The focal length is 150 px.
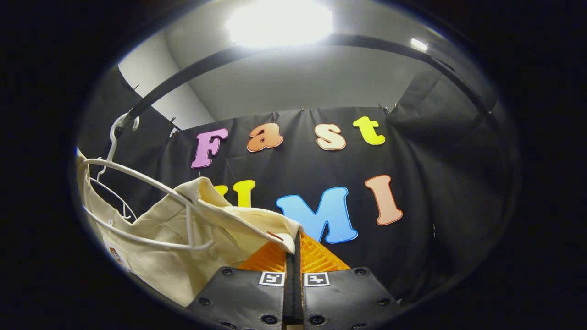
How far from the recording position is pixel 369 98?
7.368ft

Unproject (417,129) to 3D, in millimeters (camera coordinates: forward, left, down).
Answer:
(593, -702, -255)

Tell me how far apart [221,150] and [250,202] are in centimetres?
44.8

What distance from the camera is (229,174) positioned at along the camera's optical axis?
0.763m

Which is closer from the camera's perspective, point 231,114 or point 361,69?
point 361,69

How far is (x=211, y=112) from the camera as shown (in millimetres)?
2403

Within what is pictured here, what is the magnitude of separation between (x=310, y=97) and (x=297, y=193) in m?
2.277

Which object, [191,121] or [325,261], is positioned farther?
[191,121]

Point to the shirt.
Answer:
(202,238)

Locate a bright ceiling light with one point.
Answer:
(279,20)

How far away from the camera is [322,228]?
0.579m

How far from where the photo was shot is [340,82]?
78.09 inches

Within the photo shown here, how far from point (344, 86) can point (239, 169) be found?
2.367 m

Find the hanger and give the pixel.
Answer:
(142, 177)

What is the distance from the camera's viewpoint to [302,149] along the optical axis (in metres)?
0.817

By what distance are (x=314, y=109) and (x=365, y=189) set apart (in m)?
0.744

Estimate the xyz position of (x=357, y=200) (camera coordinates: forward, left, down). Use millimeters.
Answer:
(628, -291, 173)

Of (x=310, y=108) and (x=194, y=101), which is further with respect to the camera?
(x=194, y=101)

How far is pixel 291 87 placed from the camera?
6.906ft

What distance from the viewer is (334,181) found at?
695 millimetres
